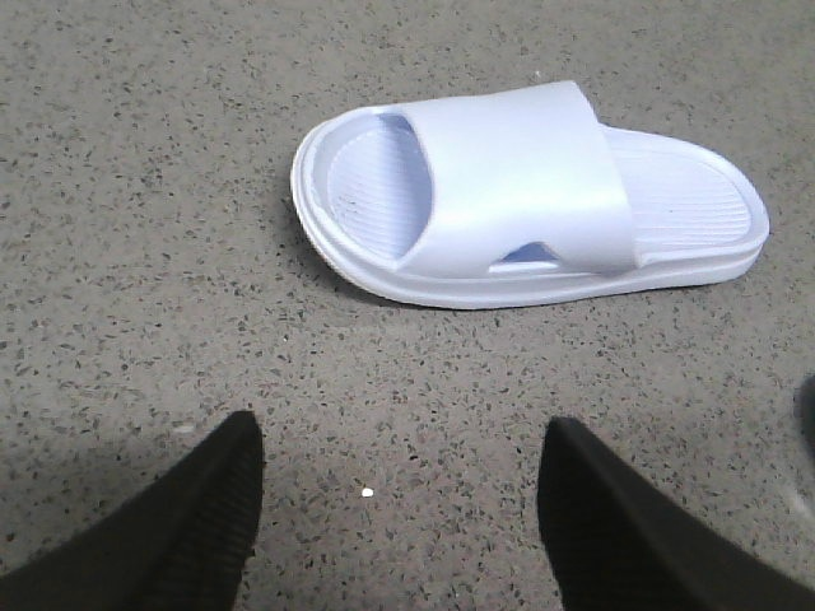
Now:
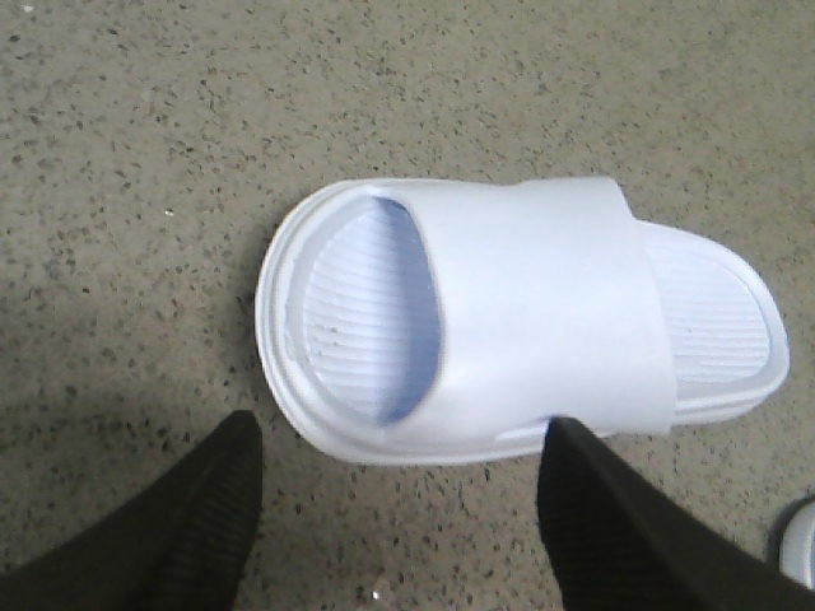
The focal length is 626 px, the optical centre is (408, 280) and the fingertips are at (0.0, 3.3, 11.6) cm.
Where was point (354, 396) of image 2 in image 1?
[374, 245]
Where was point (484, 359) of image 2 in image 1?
[467, 200]
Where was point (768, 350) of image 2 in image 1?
[749, 222]
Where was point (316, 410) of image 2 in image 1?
[342, 244]
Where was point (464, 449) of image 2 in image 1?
[467, 284]
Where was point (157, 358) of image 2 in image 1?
[226, 236]
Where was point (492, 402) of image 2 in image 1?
[478, 231]
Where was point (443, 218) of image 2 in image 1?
[432, 116]
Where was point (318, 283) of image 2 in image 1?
[338, 172]
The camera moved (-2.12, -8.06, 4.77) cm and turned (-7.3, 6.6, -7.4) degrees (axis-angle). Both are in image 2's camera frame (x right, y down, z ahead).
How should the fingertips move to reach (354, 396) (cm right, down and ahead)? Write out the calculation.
Match in image 1: (374, 245)
Lens distortion: small
Without the rotation = (374, 245) rotated by (7.3, -6.6, 7.4) degrees = (310, 154)
Disparity in y = 154 - 396 = -242 px
Pixels from centre = 154 - 280 = -126 px
Depth = (focal length * move down - pixels from centre * move ahead) / disparity = (626 * (-8.06) - (-126) * 4.77) / (-242) = (-5045.56 - (-601.02)) / (-242) = -4444.54 / (-242) = 18.4 cm
Right of the camera = (x - centre x) * depth / focal length = (354 - 408) * 18.4 / 626 = -1.6 cm
Down from the camera = (y - centre y) * depth / focal length = (396 - 280) * 18.4 / 626 = 3.4 cm
From the fingertips = (right, down, depth) - fingertips = (-1.6, 3.4, 18.4) - (0.0, 3.3, 11.6) = (-1.6, 0.1, 6.8) cm
Between the fingers? no
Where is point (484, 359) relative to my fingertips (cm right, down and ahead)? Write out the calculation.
Match in image 1: (467, 200)
Lens distortion: small
Without the rotation = (467, 200) rotated by (7.3, -6.6, 7.4) degrees = (411, 122)
Disparity in y = 122 - 359 = -237 px
Pixels from centre = 122 - 280 = -158 px
Depth = (focal length * move down - pixels from centre * move ahead) / disparity = (626 * (-8.06) - (-158) * 4.77) / (-237) = (-5045.56 - (-753.66)) / (-237) = -4291.9 / (-237) = 18.1 cm
Right of the camera = (x - centre x) * depth / focal length = (484 - 408) * 18.1 / 626 = 2.2 cm
Down from the camera = (y - centre y) * depth / focal length = (359 - 280) * 18.1 / 626 = 2.3 cm
From the fingertips = (right, down, depth) - fingertips = (2.2, 2.3, 18.1) - (0.0, 3.3, 11.6) = (2.2, -1.0, 6.5) cm
Between the fingers? no
